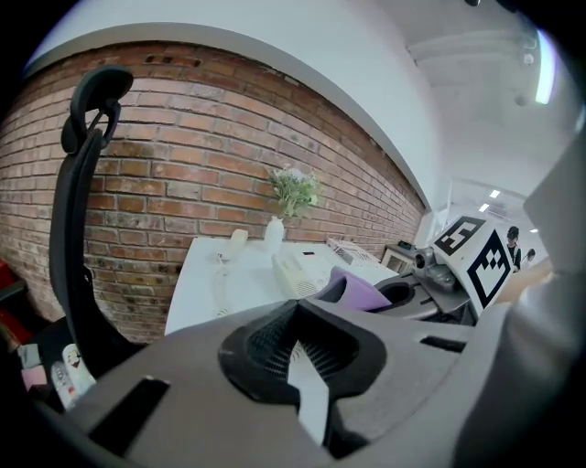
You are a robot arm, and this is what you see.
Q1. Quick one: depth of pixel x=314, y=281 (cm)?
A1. 27.6cm

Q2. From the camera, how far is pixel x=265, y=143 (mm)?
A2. 457mm

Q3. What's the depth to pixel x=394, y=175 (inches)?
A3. 38.2in

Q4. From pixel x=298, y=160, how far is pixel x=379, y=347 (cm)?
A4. 61.4cm

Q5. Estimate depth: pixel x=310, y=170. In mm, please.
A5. 588mm

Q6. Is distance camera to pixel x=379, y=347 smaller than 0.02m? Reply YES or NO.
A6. NO

